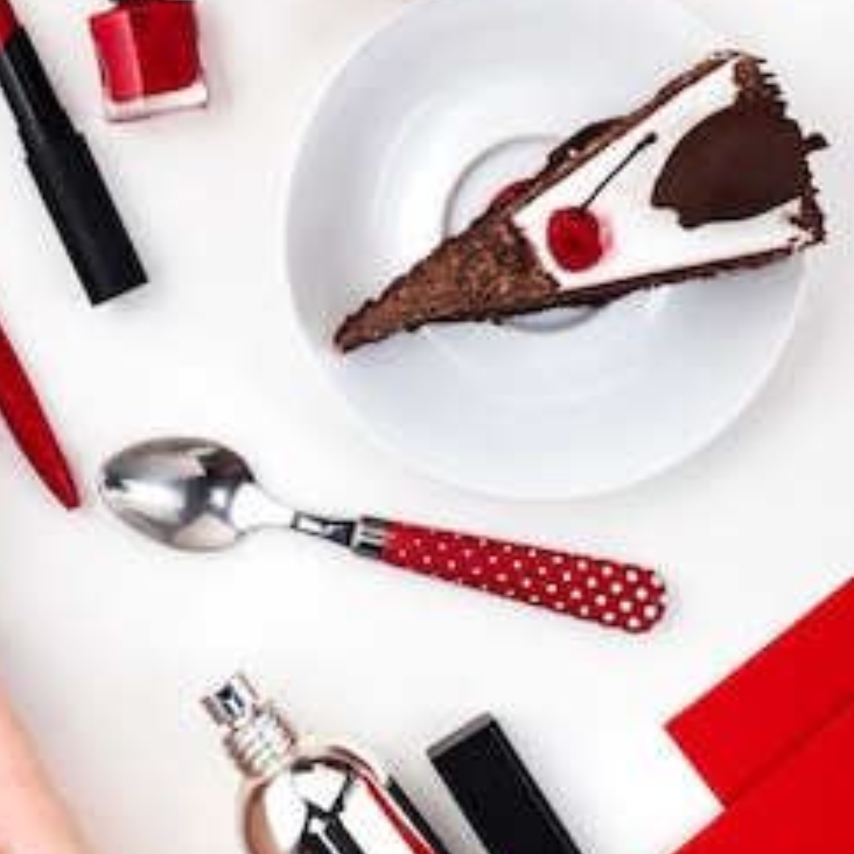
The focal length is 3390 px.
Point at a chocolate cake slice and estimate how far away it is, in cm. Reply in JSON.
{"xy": [624, 208], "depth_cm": 86.8}
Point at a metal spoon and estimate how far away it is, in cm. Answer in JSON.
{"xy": [239, 505], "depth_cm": 90.4}
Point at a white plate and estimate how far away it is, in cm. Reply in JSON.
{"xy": [442, 173], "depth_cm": 90.5}
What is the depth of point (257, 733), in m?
0.88
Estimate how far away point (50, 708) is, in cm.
91.3
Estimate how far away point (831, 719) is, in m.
0.91
